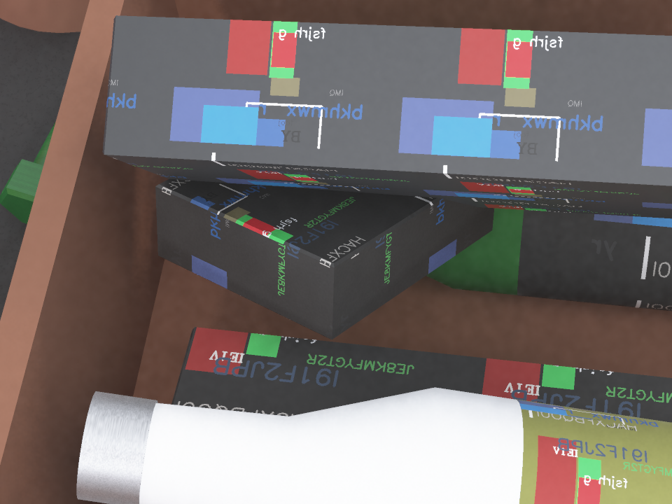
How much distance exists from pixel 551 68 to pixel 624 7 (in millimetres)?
139

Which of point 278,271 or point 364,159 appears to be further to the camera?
point 278,271

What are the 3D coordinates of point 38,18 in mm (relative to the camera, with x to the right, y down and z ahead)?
(-123, -97, 658)

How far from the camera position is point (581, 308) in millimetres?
582

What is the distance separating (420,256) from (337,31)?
0.094 m

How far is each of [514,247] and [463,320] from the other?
0.166ft

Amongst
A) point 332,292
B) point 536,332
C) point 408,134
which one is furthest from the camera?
point 536,332

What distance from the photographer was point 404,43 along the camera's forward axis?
42.7 cm

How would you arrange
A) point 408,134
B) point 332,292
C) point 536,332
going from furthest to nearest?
point 536,332 > point 332,292 > point 408,134

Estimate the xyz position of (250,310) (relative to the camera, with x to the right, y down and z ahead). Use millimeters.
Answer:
(-32, 22, 592)

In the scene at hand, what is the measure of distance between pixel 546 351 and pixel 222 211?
15.2 centimetres

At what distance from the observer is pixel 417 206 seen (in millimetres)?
489

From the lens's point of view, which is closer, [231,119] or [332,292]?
[231,119]

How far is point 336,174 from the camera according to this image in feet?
1.467

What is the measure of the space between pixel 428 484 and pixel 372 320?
0.176m

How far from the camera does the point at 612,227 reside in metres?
0.535

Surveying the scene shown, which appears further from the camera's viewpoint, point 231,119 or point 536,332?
point 536,332

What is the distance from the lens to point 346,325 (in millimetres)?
476

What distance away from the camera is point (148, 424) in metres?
0.429

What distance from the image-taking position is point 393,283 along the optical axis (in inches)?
19.27

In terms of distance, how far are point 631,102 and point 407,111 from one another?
0.194 ft

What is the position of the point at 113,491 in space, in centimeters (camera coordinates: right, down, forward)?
(-6.0, 6.4, 42.8)

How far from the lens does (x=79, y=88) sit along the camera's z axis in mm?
503
